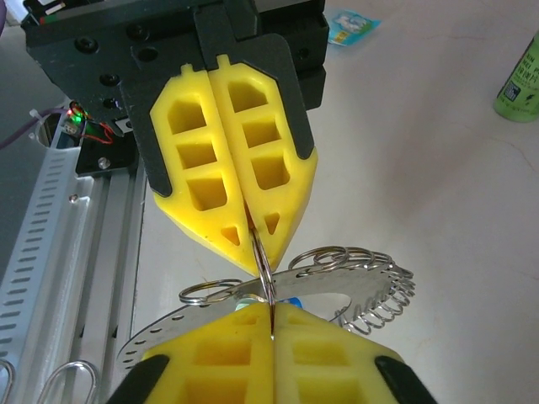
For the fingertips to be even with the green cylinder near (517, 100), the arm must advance 12 in.
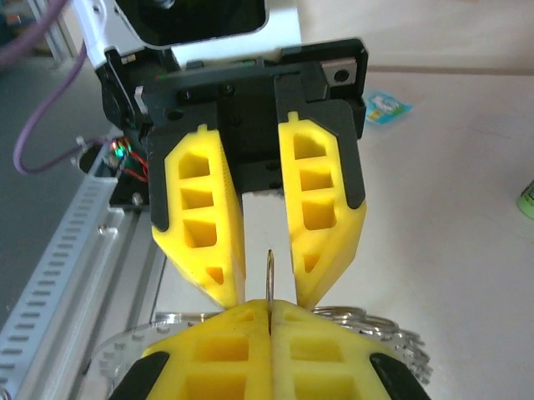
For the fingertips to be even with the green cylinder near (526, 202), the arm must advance 11 in.
